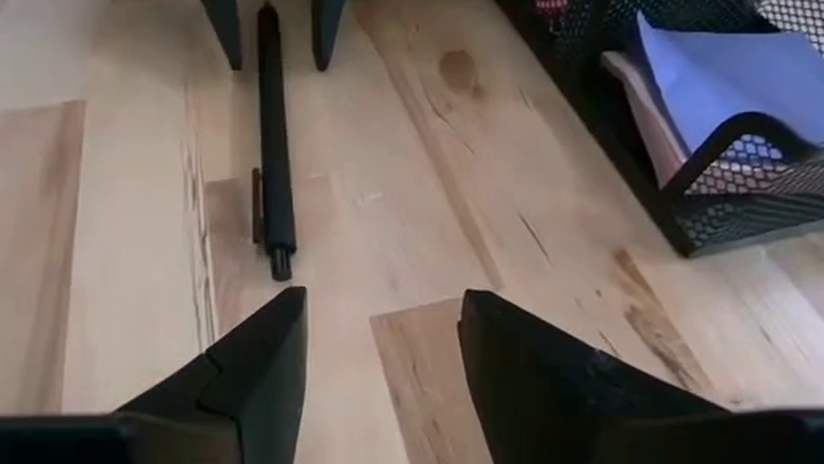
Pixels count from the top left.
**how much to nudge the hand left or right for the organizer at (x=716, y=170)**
10.7 cm to the right

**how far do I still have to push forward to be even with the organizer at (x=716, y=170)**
approximately 6.1 cm

